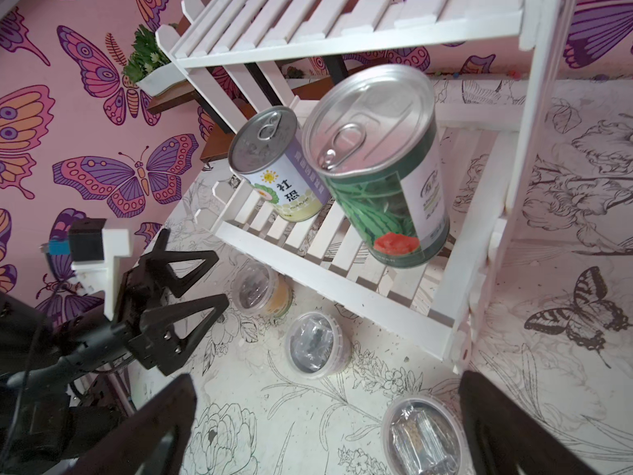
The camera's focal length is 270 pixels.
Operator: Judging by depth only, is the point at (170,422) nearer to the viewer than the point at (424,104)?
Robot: Yes
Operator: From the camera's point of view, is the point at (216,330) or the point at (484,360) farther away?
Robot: The point at (216,330)
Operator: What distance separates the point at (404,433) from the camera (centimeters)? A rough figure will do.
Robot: About 24 cm
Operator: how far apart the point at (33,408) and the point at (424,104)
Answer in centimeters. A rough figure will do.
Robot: About 54 cm
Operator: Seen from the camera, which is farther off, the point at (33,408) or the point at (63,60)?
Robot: The point at (63,60)
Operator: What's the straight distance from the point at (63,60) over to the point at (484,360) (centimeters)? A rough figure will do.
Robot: About 82 cm
